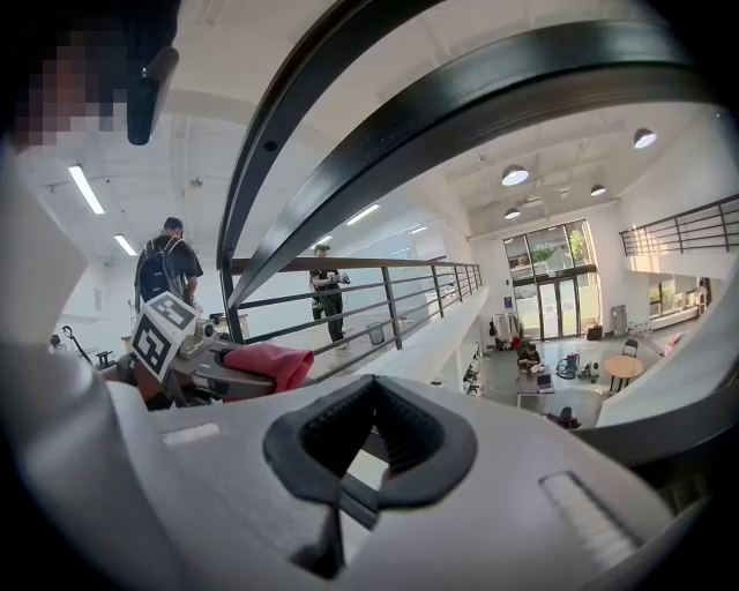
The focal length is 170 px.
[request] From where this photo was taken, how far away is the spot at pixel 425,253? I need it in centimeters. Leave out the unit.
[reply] 455.5
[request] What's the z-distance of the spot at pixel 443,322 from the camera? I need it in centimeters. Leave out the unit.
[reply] 228.9
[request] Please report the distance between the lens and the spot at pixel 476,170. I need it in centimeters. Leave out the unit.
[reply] 332.5
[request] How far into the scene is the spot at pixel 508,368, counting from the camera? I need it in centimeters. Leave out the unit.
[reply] 441.3
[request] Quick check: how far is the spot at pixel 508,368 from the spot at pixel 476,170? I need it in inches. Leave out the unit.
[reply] 224.5
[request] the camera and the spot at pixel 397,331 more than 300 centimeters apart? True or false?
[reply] False
